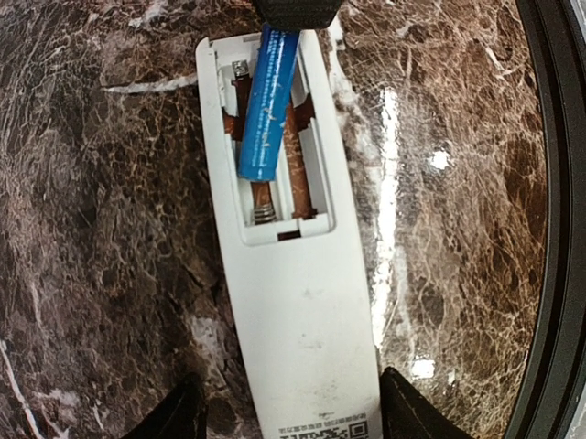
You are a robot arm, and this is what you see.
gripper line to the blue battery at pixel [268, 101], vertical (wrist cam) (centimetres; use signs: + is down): -8.4
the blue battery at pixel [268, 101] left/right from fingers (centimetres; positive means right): -0.7
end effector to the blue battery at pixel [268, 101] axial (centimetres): 1.6
